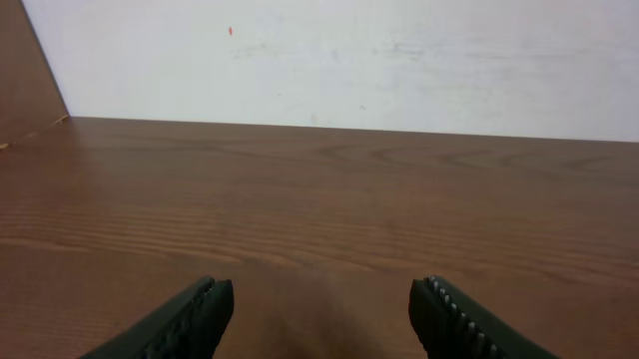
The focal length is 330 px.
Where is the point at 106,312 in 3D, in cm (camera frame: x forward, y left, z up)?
(27.8, 18.6, -11.5)

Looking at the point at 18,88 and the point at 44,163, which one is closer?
the point at 44,163

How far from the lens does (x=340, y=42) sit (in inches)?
21.22

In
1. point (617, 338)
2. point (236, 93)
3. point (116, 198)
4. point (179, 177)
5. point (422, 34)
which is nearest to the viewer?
point (617, 338)

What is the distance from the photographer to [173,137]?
58.2cm

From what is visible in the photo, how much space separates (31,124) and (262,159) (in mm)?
434

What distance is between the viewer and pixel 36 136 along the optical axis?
1.898 feet

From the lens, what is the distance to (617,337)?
0.865 ft

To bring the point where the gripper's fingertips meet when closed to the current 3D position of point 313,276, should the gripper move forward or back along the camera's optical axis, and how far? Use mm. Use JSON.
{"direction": "forward", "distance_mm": 219}

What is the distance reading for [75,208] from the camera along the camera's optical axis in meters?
0.400

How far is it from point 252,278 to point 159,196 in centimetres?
19.9

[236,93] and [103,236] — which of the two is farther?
[236,93]

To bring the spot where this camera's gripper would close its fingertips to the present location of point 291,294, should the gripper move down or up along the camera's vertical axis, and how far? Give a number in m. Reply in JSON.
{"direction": "down", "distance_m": 0.071}

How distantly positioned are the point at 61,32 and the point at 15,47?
0.071 metres

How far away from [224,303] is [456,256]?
0.296 m

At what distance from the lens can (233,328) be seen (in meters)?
0.266

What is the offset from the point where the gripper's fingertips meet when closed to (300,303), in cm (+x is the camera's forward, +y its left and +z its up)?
(19.2, 1.8, -7.6)

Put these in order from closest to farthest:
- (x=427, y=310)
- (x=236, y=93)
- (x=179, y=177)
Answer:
(x=427, y=310), (x=179, y=177), (x=236, y=93)

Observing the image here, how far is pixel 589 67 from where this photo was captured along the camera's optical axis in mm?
524

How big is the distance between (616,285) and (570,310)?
0.069 metres

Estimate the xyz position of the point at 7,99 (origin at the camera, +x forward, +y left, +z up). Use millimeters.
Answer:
(535, 523, 135)

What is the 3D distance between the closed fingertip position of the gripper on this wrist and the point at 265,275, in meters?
0.234

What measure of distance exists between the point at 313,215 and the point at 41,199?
35.3 centimetres

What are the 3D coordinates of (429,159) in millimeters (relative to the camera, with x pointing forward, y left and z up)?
(524, -175, 34)

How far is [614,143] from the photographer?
586mm

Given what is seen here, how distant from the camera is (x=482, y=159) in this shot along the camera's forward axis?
1.725 feet
